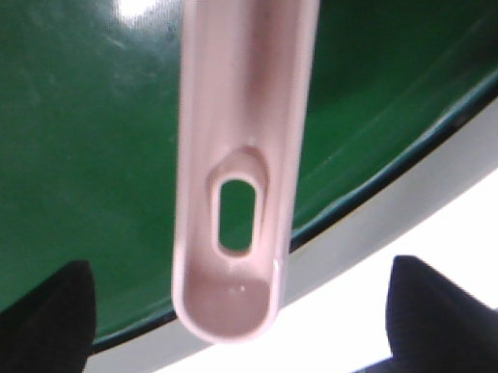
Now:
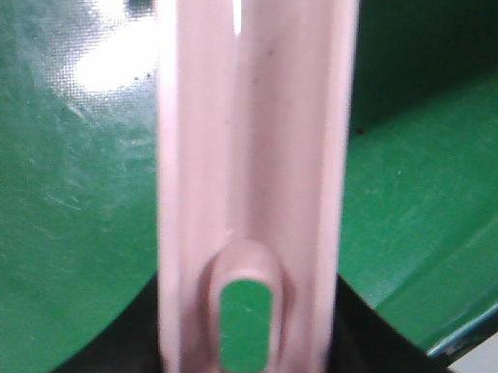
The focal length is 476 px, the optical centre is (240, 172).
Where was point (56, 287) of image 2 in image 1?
[4, 8]
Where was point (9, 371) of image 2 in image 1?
out of view
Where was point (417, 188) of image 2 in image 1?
out of view
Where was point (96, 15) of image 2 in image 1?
out of view
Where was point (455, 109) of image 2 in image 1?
out of view
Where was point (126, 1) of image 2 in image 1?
out of view
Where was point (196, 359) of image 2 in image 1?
on the gripper
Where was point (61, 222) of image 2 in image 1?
out of view
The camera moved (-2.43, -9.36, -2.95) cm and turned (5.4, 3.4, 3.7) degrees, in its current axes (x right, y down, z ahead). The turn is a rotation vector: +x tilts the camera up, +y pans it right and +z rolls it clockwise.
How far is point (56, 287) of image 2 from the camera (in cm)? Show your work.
In image 1: (4, 8)
Lens distortion: small
Without the rotation = (4, 8) rotated by (-5.4, -3.4, -3.7) degrees = (-34, 69)
Disparity in y = 69 - 287 = -218 px
Pixels from centre = 69 - 172 = -103 px
Depth = (focal length · move down - pixels from centre · move ahead) / disparity = (476 · (-9.36) - (-103) · (-2.95)) / (-218) = (-4455.36 - 303.85) / (-218) = -4759.21 / (-218) = 21.8 cm
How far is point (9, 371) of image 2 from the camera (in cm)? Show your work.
In image 1: out of view, so can't triangulate
Depth by eye ≈ 25.5 cm
